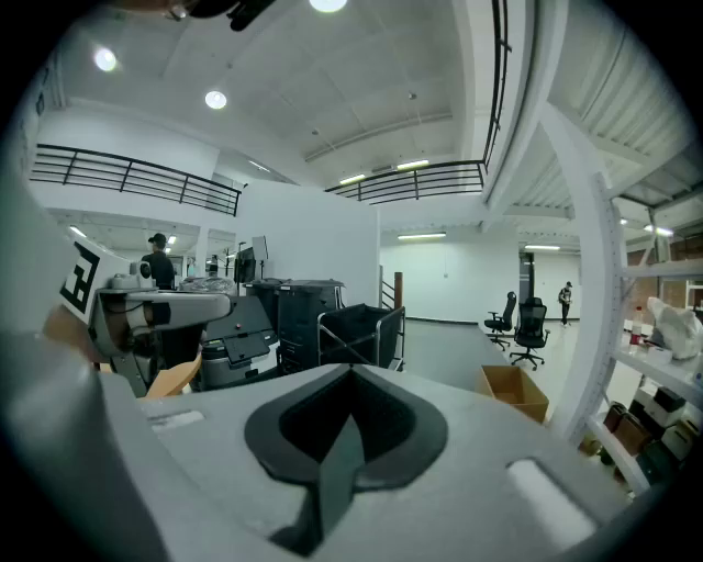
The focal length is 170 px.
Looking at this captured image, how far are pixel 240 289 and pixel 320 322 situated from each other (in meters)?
2.530

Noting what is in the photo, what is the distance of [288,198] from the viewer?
2.701 metres

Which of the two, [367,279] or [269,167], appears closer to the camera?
[367,279]

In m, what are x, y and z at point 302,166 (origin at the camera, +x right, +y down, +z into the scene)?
(-1.997, -4.626, 5.657)

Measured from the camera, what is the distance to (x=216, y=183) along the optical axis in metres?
3.337

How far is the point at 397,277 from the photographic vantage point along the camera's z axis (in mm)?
3369

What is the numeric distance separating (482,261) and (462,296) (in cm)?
103.9

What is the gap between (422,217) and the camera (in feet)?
10.485

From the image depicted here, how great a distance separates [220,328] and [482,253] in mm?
5057

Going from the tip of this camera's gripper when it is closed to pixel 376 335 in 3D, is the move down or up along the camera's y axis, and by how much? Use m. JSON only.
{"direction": "down", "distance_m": 0.288}

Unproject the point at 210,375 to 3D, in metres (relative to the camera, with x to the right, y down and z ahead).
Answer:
(-0.805, 0.528, 0.689)

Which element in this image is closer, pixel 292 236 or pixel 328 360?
pixel 328 360

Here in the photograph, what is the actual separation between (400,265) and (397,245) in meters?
0.592

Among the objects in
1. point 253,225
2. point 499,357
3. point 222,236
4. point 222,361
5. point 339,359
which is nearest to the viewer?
point 222,361

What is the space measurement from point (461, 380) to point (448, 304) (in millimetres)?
2872

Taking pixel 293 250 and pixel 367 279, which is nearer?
pixel 367 279

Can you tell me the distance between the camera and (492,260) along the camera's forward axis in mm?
3445

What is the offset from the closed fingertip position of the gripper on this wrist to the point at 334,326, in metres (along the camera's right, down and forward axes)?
(-0.134, 0.285, 1.135)

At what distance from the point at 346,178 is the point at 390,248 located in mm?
4031

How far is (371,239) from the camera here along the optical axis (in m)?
1.990

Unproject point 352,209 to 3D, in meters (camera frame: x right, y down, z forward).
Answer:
(-0.012, -0.979, 2.101)

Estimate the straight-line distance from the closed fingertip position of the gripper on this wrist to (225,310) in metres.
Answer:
0.125

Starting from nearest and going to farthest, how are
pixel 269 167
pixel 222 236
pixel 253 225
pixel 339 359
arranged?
pixel 339 359 → pixel 253 225 → pixel 222 236 → pixel 269 167

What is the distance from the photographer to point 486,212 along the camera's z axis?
100.25 inches

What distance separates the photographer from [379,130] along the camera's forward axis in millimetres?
4218

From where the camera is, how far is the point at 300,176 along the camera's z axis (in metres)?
5.659

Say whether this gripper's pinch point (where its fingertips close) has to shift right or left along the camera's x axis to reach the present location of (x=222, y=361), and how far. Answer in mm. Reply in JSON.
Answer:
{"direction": "left", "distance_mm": 729}
